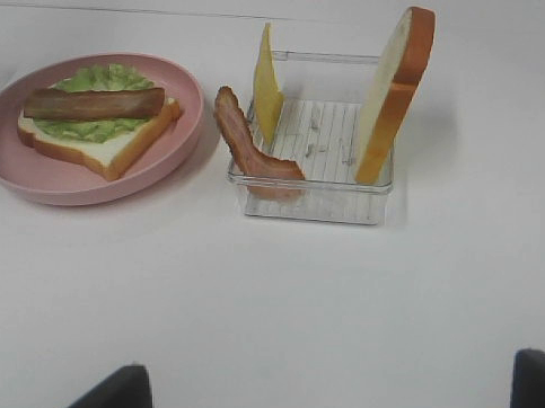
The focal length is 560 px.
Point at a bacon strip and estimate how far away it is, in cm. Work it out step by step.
Location: (51, 104)
Edge pixels: (24, 104), (163, 104)
Size in pixels = 163 - 24 = 139 px
True size ≈ 12.7 cm
Distance from the camera = focal length * true size / size in pixels = 560 * 12.7 / 139 = 51.2 cm
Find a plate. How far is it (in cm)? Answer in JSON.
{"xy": [42, 179], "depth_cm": 51.2}
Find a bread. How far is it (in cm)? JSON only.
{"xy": [405, 56], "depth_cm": 41.8}
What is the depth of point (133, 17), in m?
0.704
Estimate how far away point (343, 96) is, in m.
0.590
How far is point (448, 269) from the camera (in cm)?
44.8
